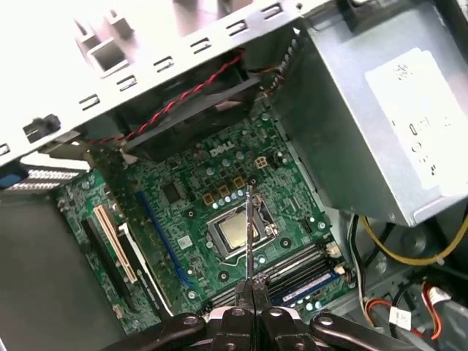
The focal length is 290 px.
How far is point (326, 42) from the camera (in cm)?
17.2
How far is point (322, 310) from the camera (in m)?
0.321
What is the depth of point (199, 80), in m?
0.167
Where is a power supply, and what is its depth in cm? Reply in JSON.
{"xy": [380, 124], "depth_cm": 17.3}
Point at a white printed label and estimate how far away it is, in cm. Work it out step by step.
Location: (417, 110)
Endpoints: (395, 59), (461, 183)
Size in the image = √((461 - 395)² + (183 - 59)²) = 140 px
Physical size ≈ 8.5 cm
Depth = focal length · physical size / size in the image = 290 · 8.5 / 140 = 17.6 cm
